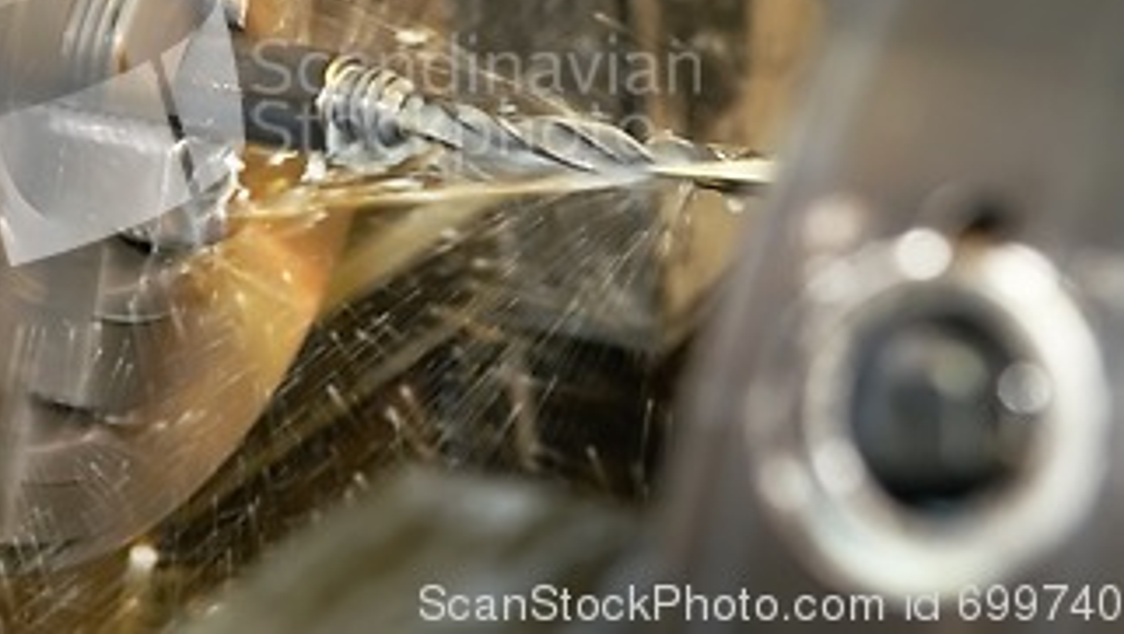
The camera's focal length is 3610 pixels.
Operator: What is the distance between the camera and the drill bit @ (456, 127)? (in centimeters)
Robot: 72.5 cm.
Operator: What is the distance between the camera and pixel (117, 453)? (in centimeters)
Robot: 70.8 cm.
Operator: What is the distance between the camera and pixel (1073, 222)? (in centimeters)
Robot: 45.2 cm.
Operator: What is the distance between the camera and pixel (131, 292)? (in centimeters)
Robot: 70.2 cm.
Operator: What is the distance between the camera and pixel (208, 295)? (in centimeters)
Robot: 72.1 cm.
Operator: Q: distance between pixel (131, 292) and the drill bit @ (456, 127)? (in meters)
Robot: 0.076 m.
